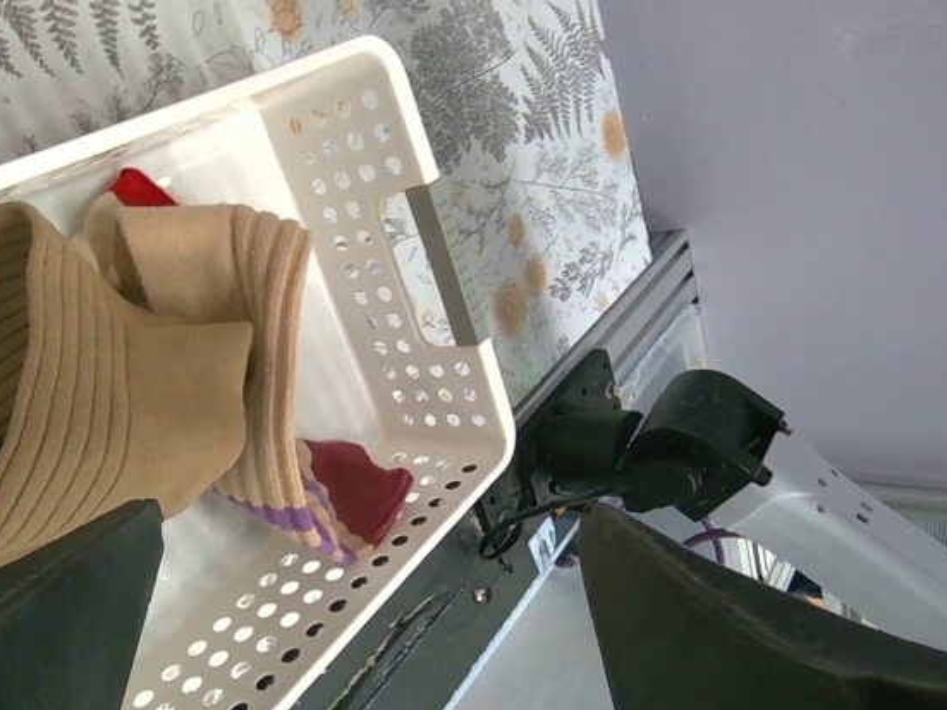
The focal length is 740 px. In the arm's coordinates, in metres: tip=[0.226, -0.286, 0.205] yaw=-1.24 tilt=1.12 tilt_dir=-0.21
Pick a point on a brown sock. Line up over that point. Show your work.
Brown sock: at (128, 428)
Where the gripper would land: (117, 484)
Gap right in the image ≈ 0.005 m
Gap up in the image ≈ 0.016 m
Image right, in the arm's axes = (cos(yaw), sin(yaw)) = (cos(-1.24), sin(-1.24)) = (0.325, -0.946)
Image up, in the arm's axes = (-sin(yaw), cos(yaw)) = (0.946, 0.325)
Move = gap right × image right + gap up × image up = 0.005 × (0.325, -0.946) + 0.016 × (0.946, 0.325) = (0.017, 0.000) m
New position = tip + move = (0.226, -0.286) + (0.017, 0.000) = (0.243, -0.286) m
Length of the move = √(0.017² + 0.000²) = 0.017 m
Lined up to begin with (within 0.02 m)? 0.017 < 0.02, so yes
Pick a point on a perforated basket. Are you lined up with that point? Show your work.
Perforated basket: at (299, 141)
Where the gripper would land: (117, 484)
Gap right in the image ≈ 0.122 m
Gap up in the image ≈ 0.153 m
Image right, in the arm's axes = (cos(yaw), sin(yaw)) = (cos(-1.24), sin(-1.24)) = (0.325, -0.946)
Image up, in the arm's axes = (-sin(yaw), cos(yaw)) = (0.946, 0.325)
Move = gap right × image right + gap up × image up = 0.122 × (0.325, -0.946) + 0.153 × (0.946, 0.325) = (0.184, -0.066) m
New position = tip + move = (0.226, -0.286) + (0.184, -0.066) = (0.410, -0.352) m
Length of the move = √(0.184² + (-0.066)²) = 0.195 m
Lined up (within 0.02 m)? 0.195 ≥ 0.02, so no
